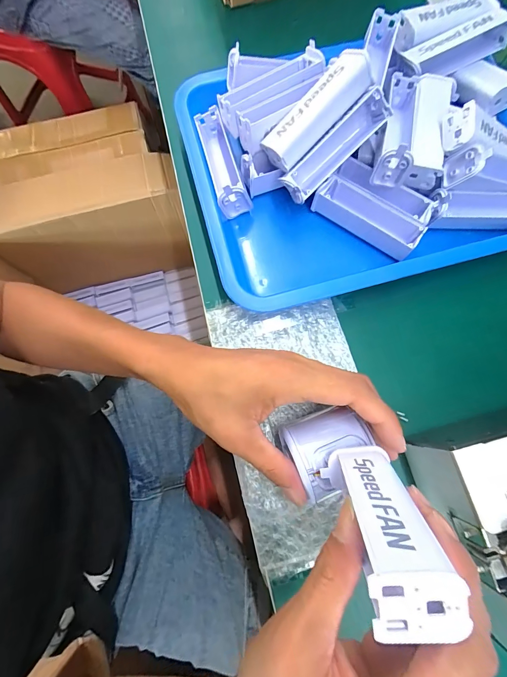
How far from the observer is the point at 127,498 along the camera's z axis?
0.414 meters

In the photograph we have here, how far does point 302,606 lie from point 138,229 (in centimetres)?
80.1

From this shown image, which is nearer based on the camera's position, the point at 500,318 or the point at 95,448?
the point at 500,318

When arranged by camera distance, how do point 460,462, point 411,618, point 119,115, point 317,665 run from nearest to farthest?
point 411,618 → point 317,665 → point 460,462 → point 119,115

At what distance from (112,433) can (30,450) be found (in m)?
0.137

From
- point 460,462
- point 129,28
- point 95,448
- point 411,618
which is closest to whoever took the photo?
point 411,618

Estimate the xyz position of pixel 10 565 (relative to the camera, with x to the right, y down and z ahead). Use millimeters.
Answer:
(-176, 164, 236)

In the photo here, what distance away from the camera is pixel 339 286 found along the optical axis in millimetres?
275

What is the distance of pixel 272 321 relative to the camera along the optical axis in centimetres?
29.6

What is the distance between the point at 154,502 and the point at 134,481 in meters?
0.037

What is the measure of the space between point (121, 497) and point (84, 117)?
92.0 centimetres

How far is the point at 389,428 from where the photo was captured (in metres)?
0.198

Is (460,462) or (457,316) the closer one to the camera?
(460,462)

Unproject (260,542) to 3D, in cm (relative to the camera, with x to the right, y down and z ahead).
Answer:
(0.6, 15.9, 25.4)

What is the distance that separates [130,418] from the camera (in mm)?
435

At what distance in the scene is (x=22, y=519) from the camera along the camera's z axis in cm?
25.8

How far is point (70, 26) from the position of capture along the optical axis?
2.440 feet

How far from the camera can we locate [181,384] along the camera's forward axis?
0.220 meters

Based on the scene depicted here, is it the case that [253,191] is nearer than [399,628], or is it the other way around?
[399,628]

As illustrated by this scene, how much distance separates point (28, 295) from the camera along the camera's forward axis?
312mm

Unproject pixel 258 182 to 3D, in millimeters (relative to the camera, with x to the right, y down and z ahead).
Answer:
(5, -149, 310)

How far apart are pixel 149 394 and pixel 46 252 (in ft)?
1.814

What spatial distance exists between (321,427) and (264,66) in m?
0.333
